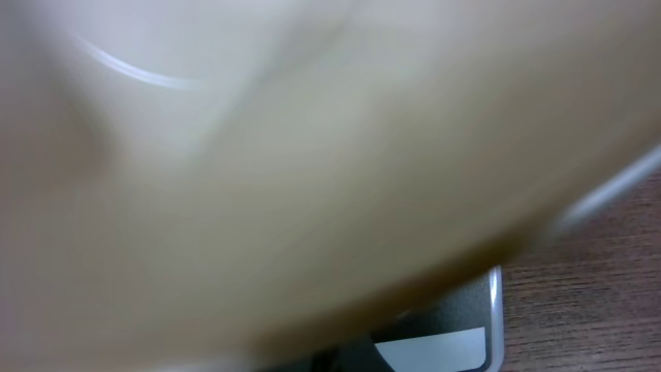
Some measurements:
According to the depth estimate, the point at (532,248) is 13.0 centimeters from the camera.
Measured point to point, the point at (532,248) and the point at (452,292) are 4.5 centimeters apart.
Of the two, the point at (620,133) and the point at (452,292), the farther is the point at (620,133).
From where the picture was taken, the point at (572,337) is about 13.2 centimeters away.
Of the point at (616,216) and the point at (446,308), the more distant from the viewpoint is the point at (616,216).
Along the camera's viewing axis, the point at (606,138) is 13.5 centimeters out.
